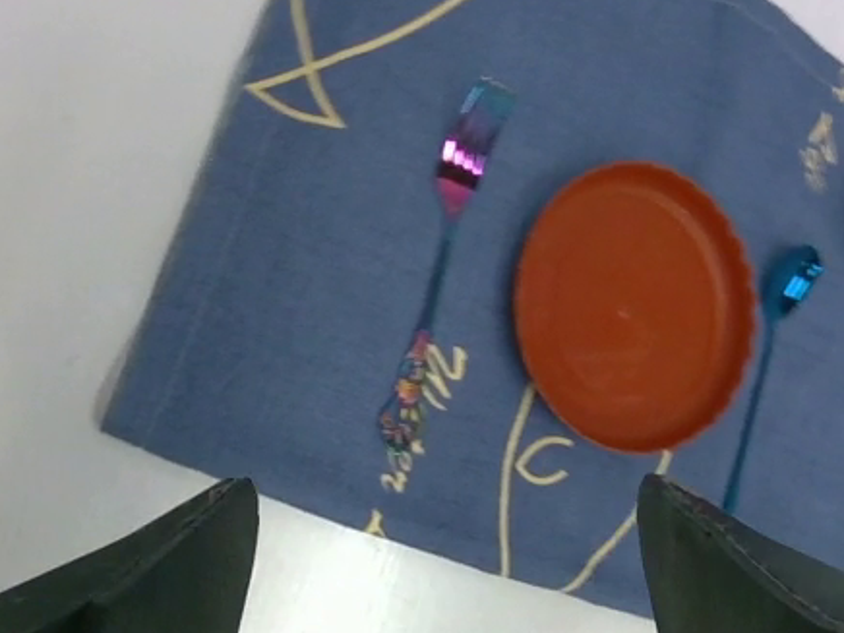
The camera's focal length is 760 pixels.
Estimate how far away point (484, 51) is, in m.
0.419
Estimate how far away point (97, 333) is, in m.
0.338
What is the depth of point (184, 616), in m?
0.108
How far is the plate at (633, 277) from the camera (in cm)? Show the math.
Real span ~ 17.3 cm
Edge pixels: (635, 163), (635, 452)
Span in the image = 452 - 163 = 289 px
Depth = focal length * real span / span in the image = 760 * 17.3 / 289 = 45.5 cm
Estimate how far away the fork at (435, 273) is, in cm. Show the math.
Real span ~ 21.0 cm
Edge pixels: (387, 445), (490, 80)
Span in the image = sqrt((490 - 387)**2 + (445 - 80)**2) = 379 px
Depth = focal length * real span / span in the image = 760 * 21.0 / 379 = 42.1 cm
